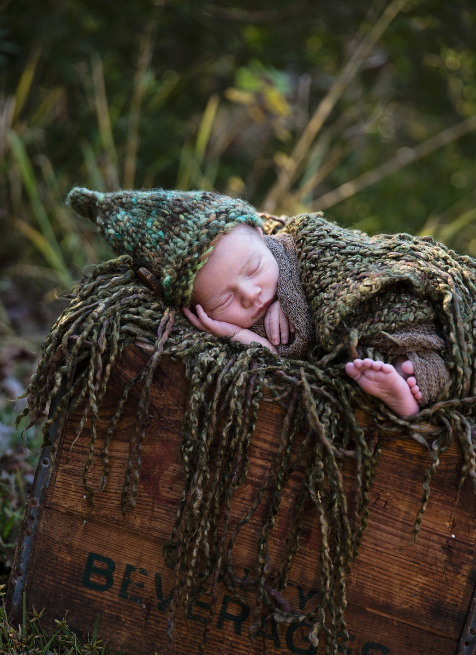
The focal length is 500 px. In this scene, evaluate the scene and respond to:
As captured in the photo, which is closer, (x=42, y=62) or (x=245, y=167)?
(x=42, y=62)

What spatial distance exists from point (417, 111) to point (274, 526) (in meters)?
4.45

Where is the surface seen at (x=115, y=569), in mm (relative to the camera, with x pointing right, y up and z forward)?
(-335, -666, 1365)

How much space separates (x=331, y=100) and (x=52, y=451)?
2713mm

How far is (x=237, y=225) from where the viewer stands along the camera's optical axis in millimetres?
1547

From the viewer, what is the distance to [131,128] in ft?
10.7

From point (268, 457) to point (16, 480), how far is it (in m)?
1.31

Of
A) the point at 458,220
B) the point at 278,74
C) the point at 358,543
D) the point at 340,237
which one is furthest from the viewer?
the point at 278,74

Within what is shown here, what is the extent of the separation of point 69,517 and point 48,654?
0.36 metres

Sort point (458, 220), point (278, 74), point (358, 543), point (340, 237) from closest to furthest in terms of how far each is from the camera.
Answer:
point (358, 543) < point (340, 237) < point (458, 220) < point (278, 74)

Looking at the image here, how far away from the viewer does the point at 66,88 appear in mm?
3650

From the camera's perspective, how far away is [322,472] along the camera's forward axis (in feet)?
3.92

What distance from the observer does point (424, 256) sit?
137 cm

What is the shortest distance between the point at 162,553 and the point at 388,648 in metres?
0.63

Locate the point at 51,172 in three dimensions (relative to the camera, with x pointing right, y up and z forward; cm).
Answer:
(-123, 102, 328)

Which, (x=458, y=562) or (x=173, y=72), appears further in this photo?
(x=173, y=72)

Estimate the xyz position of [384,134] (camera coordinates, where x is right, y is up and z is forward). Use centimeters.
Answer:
(141, 186, 479)

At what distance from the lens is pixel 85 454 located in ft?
4.45

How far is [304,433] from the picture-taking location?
49.3 inches

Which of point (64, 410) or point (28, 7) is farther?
point (28, 7)

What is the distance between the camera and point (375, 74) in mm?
4230

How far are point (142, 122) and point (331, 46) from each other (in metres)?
1.64

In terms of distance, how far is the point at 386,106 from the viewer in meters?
4.32
